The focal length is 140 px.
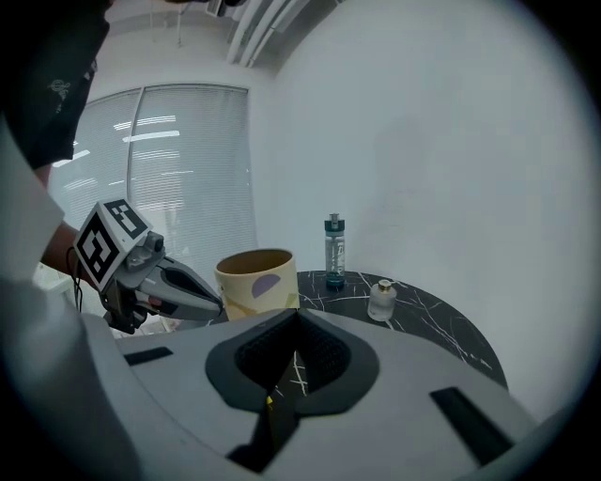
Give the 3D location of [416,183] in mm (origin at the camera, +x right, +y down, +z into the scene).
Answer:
(447, -211, 438)

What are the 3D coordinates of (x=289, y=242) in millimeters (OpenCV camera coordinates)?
(-86, 36, 1119)

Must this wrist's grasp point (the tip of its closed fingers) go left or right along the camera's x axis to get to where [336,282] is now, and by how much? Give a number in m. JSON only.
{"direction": "right", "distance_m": 0.139}

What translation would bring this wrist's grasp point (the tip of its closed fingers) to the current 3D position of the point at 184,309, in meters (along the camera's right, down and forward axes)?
(-0.122, 0.026, 0.016)

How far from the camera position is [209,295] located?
0.538 ft

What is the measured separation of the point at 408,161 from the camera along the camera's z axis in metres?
0.443

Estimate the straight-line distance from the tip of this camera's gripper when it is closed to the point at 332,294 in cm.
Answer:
39.2

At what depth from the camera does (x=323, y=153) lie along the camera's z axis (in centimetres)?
76.5

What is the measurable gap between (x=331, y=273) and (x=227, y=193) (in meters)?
1.156

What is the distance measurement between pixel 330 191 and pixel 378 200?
28.7 centimetres

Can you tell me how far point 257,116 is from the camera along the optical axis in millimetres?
1146

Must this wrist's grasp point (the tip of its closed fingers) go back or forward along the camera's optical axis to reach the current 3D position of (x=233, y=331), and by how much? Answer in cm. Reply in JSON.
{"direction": "back", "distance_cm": 4.2}

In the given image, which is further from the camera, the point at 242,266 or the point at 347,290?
the point at 347,290

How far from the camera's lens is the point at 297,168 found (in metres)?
0.947

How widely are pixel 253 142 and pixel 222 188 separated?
540 millimetres

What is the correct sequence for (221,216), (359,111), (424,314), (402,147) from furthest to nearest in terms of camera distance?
(221,216) → (359,111) → (402,147) → (424,314)

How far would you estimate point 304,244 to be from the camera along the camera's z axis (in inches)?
39.96

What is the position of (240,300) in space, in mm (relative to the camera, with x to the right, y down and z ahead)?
(-104, 108, 225)

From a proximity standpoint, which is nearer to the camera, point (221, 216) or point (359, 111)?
point (359, 111)

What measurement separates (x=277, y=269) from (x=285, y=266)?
0.019m

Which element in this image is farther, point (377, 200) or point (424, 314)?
point (377, 200)

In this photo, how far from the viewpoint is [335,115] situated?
650mm

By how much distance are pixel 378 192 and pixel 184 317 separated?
2.375ft

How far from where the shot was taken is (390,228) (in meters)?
0.558

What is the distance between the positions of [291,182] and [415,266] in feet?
3.008

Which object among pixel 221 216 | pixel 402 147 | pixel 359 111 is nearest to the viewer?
pixel 402 147

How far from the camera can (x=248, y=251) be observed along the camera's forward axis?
375 millimetres
